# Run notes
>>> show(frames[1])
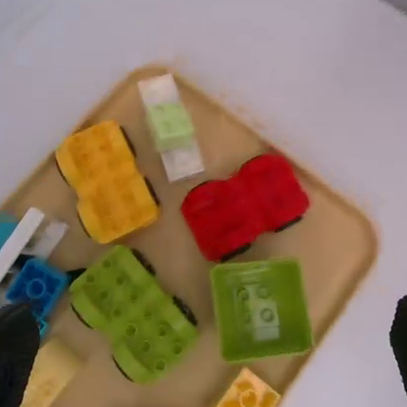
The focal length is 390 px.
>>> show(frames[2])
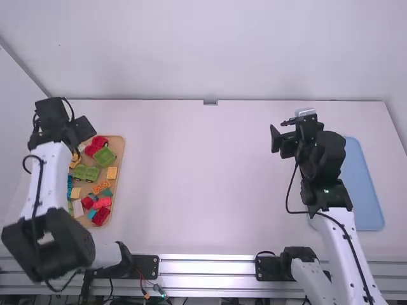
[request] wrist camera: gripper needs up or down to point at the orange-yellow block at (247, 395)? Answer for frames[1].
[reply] down
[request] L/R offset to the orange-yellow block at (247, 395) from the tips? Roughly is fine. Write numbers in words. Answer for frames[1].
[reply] one inch to the right
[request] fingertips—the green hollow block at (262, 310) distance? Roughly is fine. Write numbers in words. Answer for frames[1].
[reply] eight inches
